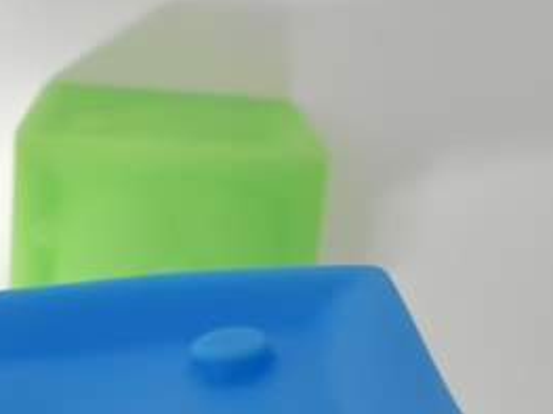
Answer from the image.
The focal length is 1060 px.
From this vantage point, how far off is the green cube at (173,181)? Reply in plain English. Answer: Measured from the camera, the green cube at (173,181) is 17.9 centimetres away.
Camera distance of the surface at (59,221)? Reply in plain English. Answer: The surface at (59,221) appears at a camera distance of 17.8 centimetres.
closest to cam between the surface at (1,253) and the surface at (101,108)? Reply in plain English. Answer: From the camera's viewpoint, the closer of the surface at (1,253) and the surface at (101,108) is the surface at (101,108).
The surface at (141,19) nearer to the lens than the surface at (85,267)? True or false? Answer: false
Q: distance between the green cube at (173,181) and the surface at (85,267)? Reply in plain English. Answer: The green cube at (173,181) and the surface at (85,267) sit about 2.2 centimetres from each other.
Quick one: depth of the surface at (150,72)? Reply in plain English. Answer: The depth of the surface at (150,72) is 22.4 centimetres.
